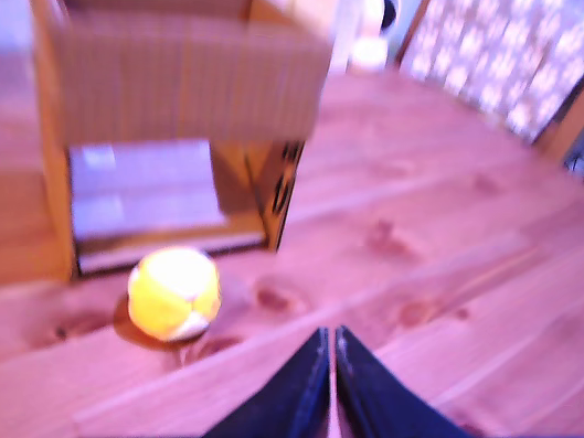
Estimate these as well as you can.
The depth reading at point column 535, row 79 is 66.7 cm.
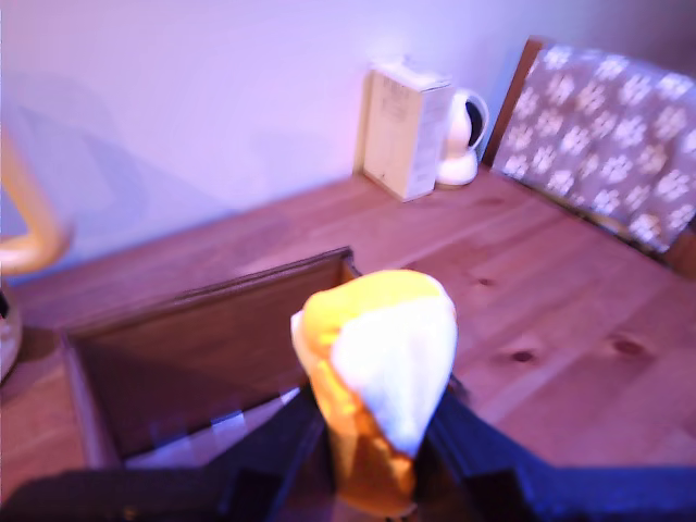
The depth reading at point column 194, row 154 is 51.9 cm.
